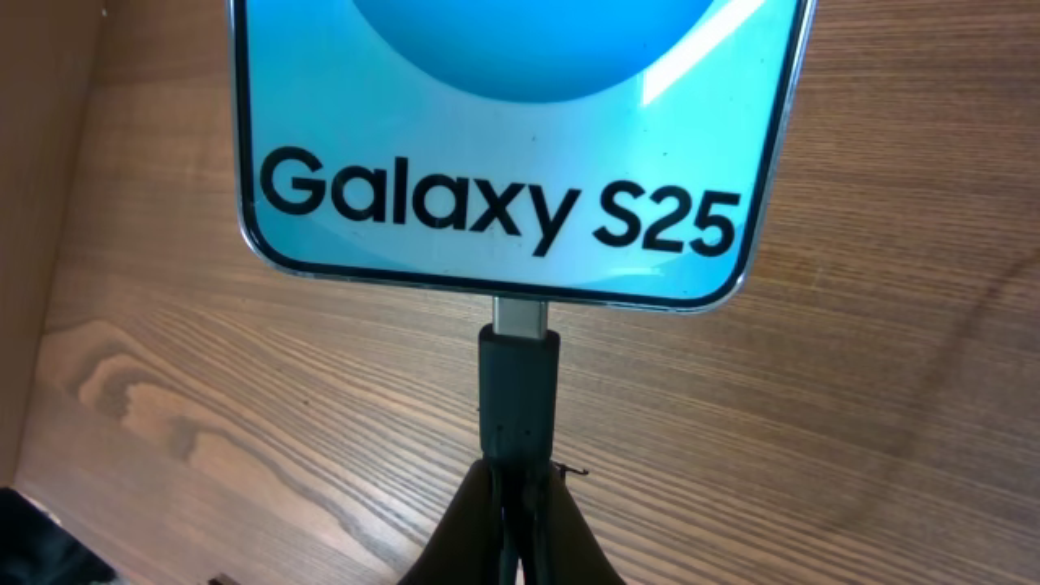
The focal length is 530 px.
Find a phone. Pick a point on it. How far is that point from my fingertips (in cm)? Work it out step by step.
Where the fingertips would meet: pixel (513, 484), depth ≈ 9.5 cm
Phone: pixel (504, 147), depth ≈ 6.8 cm
Ahead = object depth - fingertip depth = 6.8 - 9.5 = -2.7 cm
Right of the fingertips ≈ -0.1 cm
Down from the fingertips ≈ -5.3 cm
Total distance = √(ahead² + right² + down²) = √((-2.7)² + (-0.1)² + (-5.3)²) = 5.9 cm
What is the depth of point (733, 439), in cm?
29.4
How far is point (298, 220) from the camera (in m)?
0.071
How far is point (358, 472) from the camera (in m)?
0.412
